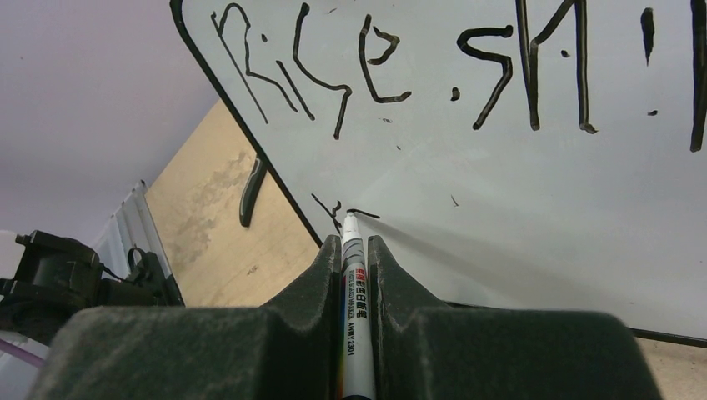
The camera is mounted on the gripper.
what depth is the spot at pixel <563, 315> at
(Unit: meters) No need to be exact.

0.03 meters

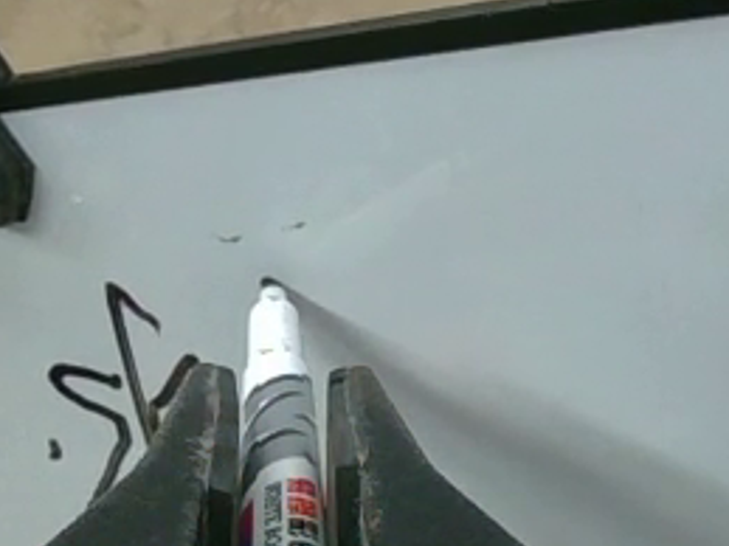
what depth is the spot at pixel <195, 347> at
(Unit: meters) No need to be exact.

0.22 meters

